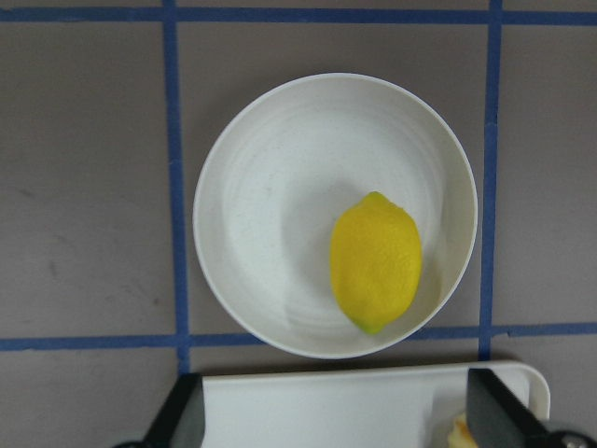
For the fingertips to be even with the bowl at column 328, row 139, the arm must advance 16.7 centimeters.
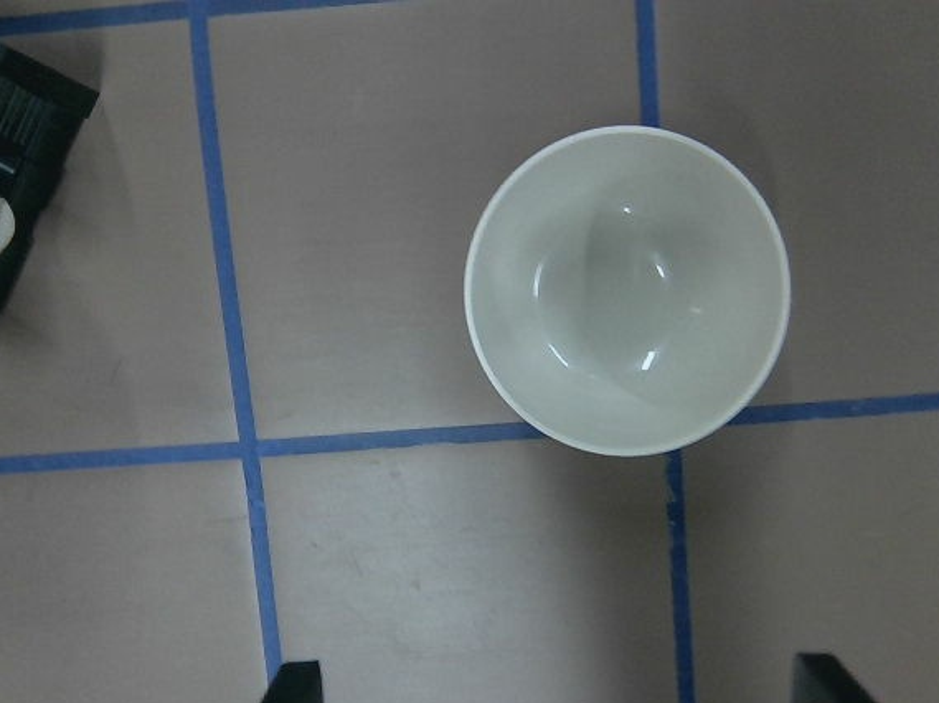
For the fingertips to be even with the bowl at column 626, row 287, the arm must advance 27.6 centimeters.
